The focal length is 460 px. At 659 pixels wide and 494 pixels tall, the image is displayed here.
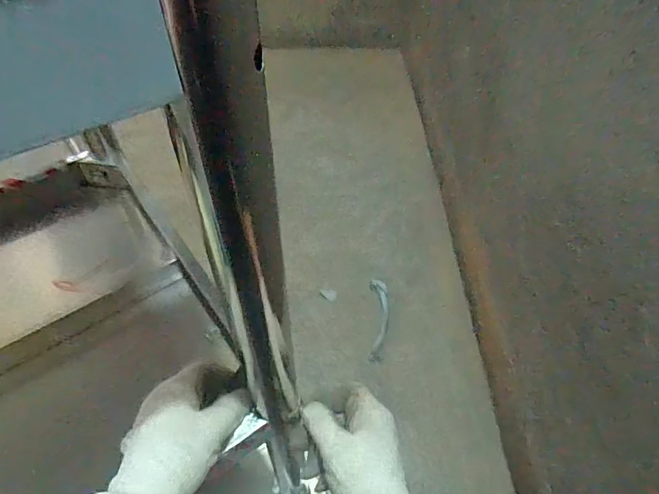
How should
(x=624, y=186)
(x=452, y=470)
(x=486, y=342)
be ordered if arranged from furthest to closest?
1. (x=486, y=342)
2. (x=452, y=470)
3. (x=624, y=186)

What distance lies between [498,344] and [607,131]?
15.76 inches

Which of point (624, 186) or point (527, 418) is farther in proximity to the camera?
point (527, 418)

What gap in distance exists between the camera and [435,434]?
2.429 feet

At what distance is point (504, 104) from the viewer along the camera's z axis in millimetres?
725

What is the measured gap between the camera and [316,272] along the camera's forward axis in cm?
91.9

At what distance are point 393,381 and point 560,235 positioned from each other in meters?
0.38

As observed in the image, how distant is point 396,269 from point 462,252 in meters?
0.14

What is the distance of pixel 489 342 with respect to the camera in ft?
2.58

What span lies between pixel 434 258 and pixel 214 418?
2.308ft

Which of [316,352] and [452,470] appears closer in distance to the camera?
[452,470]

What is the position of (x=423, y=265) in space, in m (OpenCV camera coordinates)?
(0.194, 0.038, 0.940)

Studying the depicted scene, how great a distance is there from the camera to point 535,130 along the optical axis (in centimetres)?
60.8

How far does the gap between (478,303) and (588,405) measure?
1.143ft

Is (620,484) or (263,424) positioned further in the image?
(620,484)

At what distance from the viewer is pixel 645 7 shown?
41.3 cm

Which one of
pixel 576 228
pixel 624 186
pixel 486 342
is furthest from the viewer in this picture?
pixel 486 342

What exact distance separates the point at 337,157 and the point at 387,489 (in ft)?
3.06

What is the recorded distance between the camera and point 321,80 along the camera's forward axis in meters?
1.41

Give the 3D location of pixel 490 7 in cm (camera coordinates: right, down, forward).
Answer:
(27.8, -41.4, 78.9)

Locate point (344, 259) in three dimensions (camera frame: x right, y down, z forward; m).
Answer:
(0.031, 0.026, 0.945)

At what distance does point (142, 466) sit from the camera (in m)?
0.29

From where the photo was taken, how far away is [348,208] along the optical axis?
3.417ft
